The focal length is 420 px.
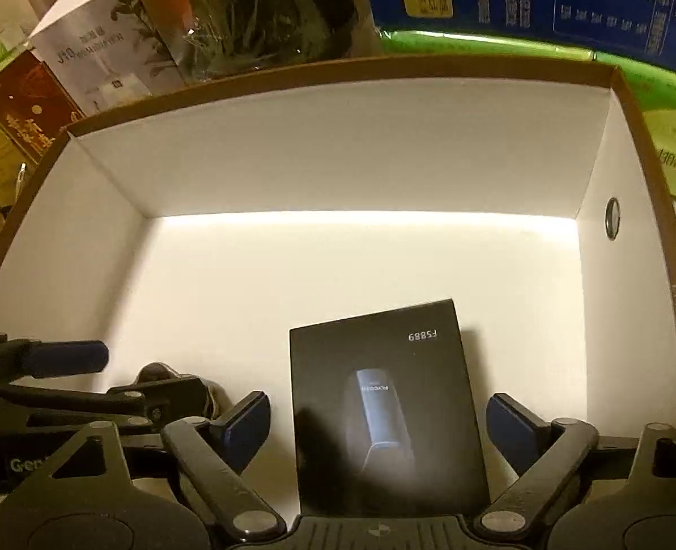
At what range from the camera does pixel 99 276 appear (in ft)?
0.953

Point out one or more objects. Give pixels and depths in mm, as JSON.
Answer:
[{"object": "white box", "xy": [323, 144], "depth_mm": 228}]

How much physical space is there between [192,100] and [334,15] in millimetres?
108

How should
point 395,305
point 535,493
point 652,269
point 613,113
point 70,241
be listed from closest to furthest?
point 535,493 → point 652,269 → point 613,113 → point 395,305 → point 70,241

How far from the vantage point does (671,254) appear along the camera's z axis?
10.4cm

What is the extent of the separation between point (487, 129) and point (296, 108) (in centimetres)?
9.7

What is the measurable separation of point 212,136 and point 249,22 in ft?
0.257

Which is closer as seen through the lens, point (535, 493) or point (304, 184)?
point (535, 493)

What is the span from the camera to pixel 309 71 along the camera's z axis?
18.7cm

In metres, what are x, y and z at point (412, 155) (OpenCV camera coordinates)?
(0.039, -0.065, 0.221)

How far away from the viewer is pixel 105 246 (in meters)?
0.295

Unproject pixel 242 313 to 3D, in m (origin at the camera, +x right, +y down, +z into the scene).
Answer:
(-0.061, 0.024, 0.265)

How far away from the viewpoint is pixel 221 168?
26.4cm

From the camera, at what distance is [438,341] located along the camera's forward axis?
0.178 meters

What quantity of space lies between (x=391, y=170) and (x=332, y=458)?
0.515ft

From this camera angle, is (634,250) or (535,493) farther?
(634,250)

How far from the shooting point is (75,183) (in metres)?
0.261

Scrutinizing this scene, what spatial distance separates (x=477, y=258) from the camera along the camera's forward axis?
9.48 inches
